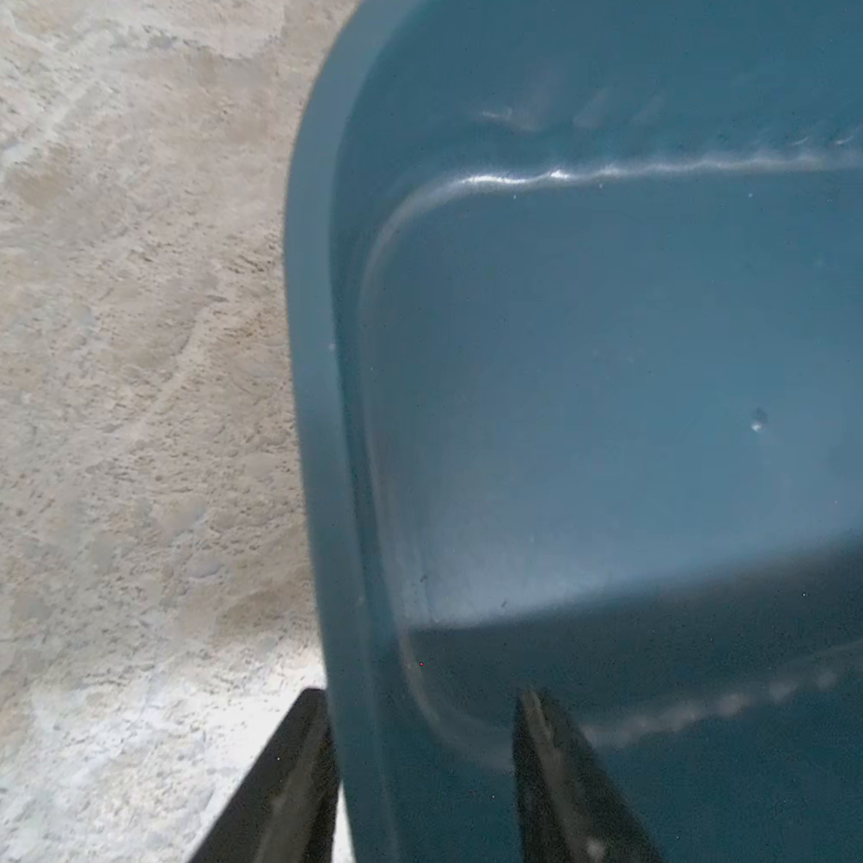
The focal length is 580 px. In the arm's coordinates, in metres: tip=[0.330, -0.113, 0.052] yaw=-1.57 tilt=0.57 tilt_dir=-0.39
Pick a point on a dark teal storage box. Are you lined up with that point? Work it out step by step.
Dark teal storage box: at (784, 207)
Where the gripper would land: (410, 622)
Gap right in the image ≈ 0.097 m
Gap up in the image ≈ 0.090 m
Image right, in the arm's axes = (cos(yaw), sin(yaw)) = (cos(-1.57), sin(-1.57)) = (0.001, -1.000)
Image up, in the arm's axes = (-sin(yaw), cos(yaw)) = (1.000, 0.001)
Move = gap right * image right + gap up * image up = 0.097 * (0.001, -1.000) + 0.090 * (1.000, 0.001) = (0.090, -0.097) m
New position = tip + move = (0.330, -0.113) + (0.090, -0.097) = (0.420, -0.210) m
Distance to move = sqrt(0.090^2 + (-0.097)^2) = 0.132 m
Lined up (within 0.02 m)? 0.132 >= 0.02, so no
